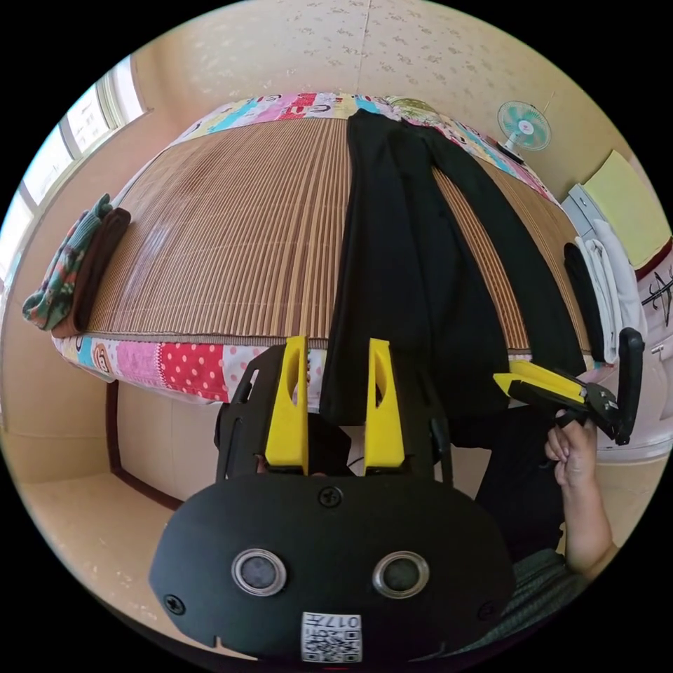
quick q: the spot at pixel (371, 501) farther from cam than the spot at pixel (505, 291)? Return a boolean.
false
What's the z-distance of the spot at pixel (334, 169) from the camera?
29.1 centimetres
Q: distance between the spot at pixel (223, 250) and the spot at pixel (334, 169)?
26.3 centimetres
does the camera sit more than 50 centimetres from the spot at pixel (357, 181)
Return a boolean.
false
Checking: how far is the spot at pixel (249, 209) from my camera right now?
24.8 centimetres
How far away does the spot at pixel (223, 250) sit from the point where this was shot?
22.4 centimetres
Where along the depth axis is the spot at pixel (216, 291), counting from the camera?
20.6 centimetres
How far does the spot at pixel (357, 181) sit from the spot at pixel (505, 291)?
31.3 centimetres
